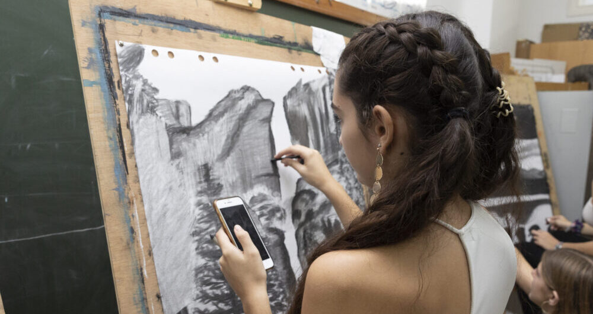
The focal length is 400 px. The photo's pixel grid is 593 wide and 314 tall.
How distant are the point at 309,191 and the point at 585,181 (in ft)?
7.55

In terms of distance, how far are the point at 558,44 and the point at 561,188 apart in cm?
118

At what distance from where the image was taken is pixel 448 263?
650 millimetres

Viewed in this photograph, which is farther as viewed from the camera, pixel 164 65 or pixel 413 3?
pixel 413 3

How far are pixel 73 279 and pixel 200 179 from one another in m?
0.45

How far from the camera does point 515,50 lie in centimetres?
344

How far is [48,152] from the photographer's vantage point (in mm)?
989

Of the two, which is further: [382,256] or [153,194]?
[153,194]

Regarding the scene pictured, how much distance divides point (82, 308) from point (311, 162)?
71cm

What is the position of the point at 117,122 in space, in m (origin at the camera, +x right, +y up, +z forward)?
(-0.36, 0.07, 0.81)

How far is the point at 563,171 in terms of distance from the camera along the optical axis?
2.68 m

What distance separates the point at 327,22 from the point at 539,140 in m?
1.73

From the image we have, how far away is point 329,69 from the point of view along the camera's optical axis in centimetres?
134

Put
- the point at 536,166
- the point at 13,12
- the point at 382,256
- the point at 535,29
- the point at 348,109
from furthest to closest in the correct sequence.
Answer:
the point at 535,29
the point at 536,166
the point at 13,12
the point at 348,109
the point at 382,256

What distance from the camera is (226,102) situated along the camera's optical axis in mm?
1011

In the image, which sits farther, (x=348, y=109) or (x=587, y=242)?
(x=587, y=242)

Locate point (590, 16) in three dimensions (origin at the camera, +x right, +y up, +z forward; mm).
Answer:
(2396, 1143, 3283)

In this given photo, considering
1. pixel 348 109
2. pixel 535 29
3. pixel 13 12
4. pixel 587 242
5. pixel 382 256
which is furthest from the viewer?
pixel 535 29

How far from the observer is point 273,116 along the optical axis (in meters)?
1.12

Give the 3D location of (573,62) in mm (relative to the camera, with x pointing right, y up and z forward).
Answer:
(2099, 716, 3049)

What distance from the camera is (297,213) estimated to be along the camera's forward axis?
114cm

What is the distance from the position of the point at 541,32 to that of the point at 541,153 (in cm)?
169

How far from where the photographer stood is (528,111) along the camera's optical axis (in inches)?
95.7
